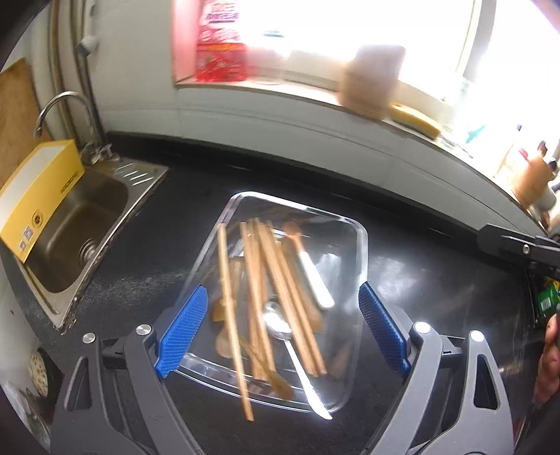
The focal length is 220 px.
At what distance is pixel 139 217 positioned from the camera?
33.3 cm

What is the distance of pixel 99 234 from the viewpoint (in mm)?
293

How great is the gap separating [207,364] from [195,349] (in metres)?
0.024

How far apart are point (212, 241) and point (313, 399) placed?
231 mm

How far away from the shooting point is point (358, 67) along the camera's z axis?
0.799 feet

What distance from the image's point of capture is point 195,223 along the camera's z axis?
343mm

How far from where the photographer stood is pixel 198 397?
18.3cm

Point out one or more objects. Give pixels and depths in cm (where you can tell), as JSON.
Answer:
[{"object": "clear plastic tray", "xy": [362, 242]}, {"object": "steel sink", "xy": [70, 238]}, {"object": "yellow box", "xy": [38, 196]}, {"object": "wooden utensil holder", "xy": [373, 79], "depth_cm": 24.6}, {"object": "white-handled spoon", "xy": [315, 277], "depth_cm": 29.9}, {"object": "red packet", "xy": [221, 53], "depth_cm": 28.3}]

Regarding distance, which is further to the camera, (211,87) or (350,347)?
(211,87)

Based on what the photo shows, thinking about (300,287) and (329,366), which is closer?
(329,366)

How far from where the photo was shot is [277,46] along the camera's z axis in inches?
11.13

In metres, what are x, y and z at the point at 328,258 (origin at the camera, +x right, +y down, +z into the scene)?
(0.076, 0.048, 0.330)

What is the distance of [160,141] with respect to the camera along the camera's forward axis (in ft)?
1.444

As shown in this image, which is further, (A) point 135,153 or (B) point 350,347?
(A) point 135,153

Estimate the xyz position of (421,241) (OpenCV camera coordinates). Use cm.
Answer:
(29.6, 3.0, 38.1)

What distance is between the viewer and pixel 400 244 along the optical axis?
36.9 centimetres

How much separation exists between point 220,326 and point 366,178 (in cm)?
36.4

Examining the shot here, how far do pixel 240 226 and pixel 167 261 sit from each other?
0.420 ft
